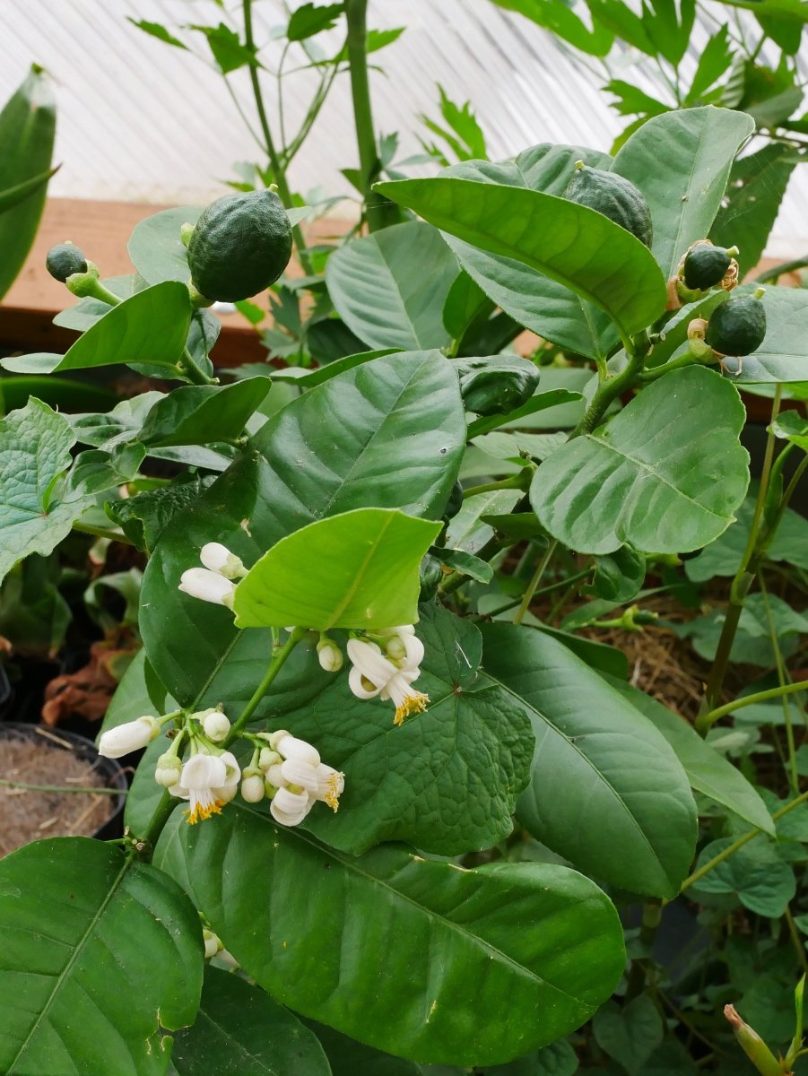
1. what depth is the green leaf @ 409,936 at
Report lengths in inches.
15.2 inches.
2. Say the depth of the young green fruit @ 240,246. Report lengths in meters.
0.377 meters.
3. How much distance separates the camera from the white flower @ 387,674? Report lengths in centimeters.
35.7 centimeters.
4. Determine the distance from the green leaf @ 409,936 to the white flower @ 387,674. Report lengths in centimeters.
8.2 centimeters.
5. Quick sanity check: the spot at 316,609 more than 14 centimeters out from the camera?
Yes.
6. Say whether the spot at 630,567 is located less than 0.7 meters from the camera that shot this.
Yes.
